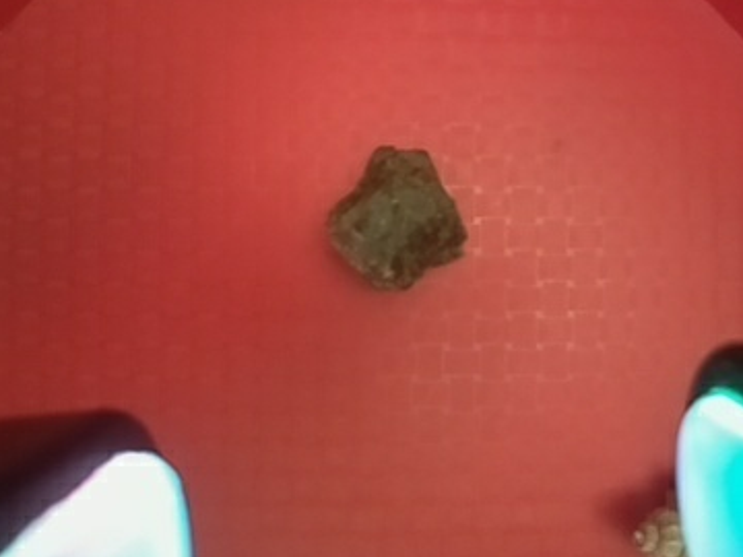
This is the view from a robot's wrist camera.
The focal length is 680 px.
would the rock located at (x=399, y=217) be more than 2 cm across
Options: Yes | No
Yes
